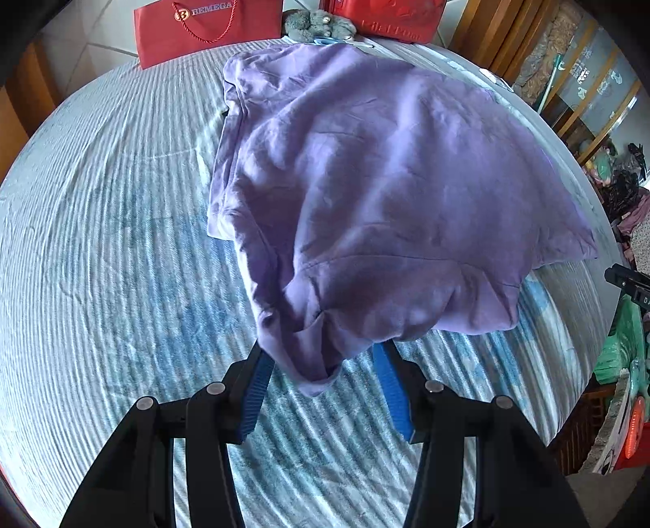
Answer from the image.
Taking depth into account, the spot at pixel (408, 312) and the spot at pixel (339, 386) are 5.2 centimeters apart.
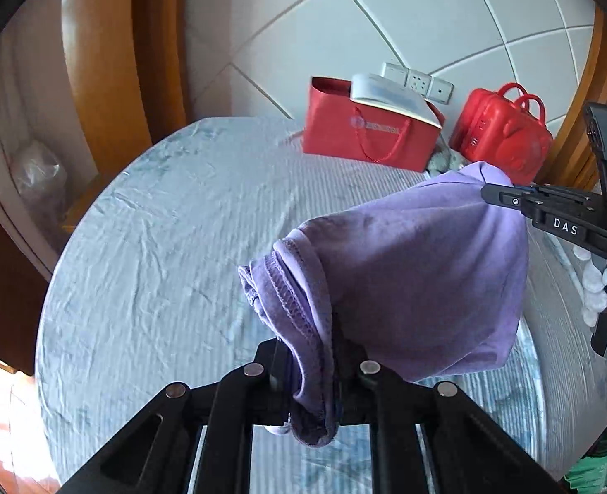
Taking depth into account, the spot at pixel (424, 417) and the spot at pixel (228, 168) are 44.2 centimeters apart.
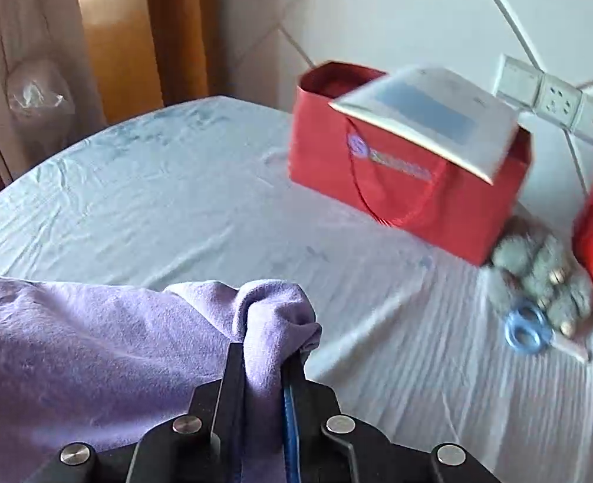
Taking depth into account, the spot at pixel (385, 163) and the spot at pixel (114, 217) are 34.0 centimeters apart.
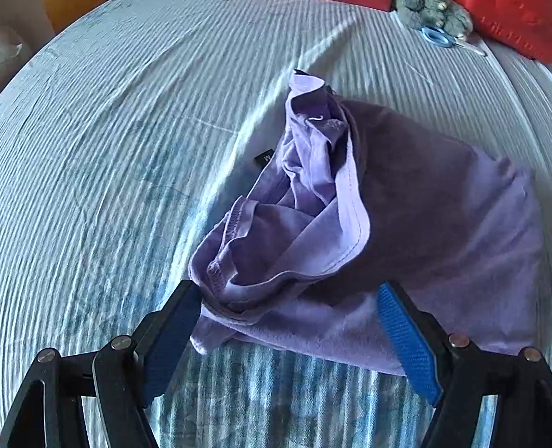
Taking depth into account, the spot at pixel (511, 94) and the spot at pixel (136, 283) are 50.6 centimeters apart.
